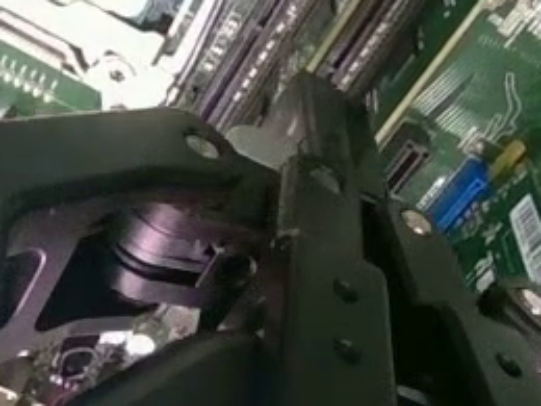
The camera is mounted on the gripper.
### Which of these two is further from the camera: pixel x=265, y=48, pixel x=119, y=286?
pixel x=265, y=48

### What distance separates pixel x=523, y=211 from the camera? (Unit: metres)
0.183 metres

### Of pixel x=336, y=192 and pixel x=323, y=396, which one is farther from the camera?
pixel x=336, y=192

### What's the depth of pixel x=467, y=369 in this frame? (Unit: metres)
0.096 metres

### Please compute the straight-line distance between pixel x=150, y=232 and pixel x=336, y=192. (Unit: metres)
0.030 metres

### Find the distance between pixel x=265, y=48 and pixel x=323, y=396. (Unit: metres)
0.132 metres

### Camera-to-pixel x=150, y=232 range? (Unit: metres)
0.113 metres

